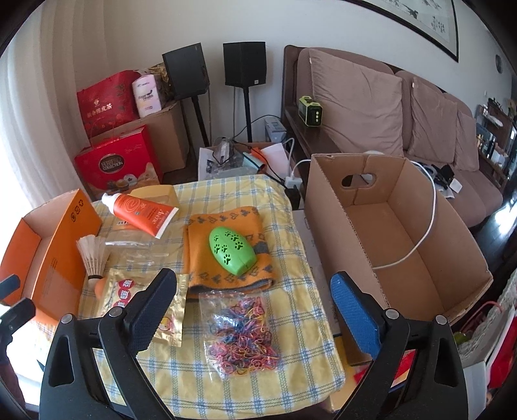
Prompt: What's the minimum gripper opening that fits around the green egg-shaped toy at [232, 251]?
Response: 4.4 cm

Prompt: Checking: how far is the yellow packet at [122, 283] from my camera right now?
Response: 20.3 cm

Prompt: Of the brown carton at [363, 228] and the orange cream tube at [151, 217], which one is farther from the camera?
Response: The brown carton

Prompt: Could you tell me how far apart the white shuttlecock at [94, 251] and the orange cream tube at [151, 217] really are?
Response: 12.8 cm

